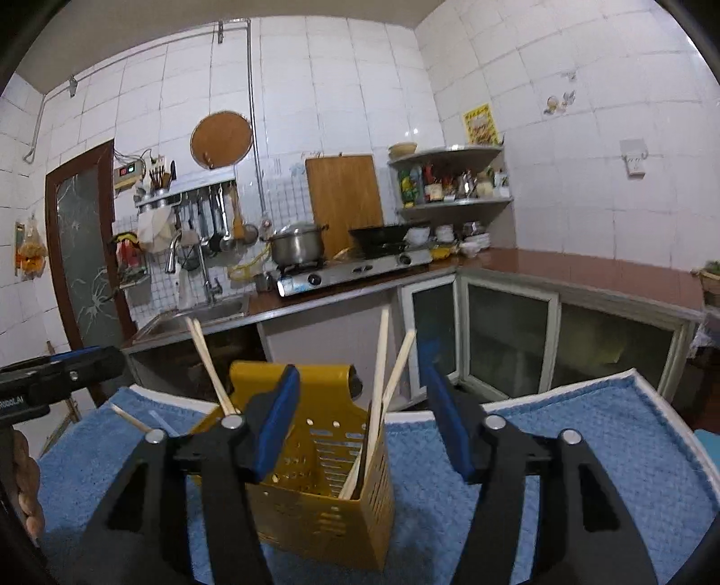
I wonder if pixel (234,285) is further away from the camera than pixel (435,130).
No
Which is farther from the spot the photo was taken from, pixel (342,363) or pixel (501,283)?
pixel (342,363)
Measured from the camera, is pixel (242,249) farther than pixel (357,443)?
Yes
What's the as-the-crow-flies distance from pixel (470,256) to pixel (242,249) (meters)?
1.26
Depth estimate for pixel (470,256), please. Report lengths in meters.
1.45
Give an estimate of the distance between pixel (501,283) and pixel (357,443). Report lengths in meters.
1.01
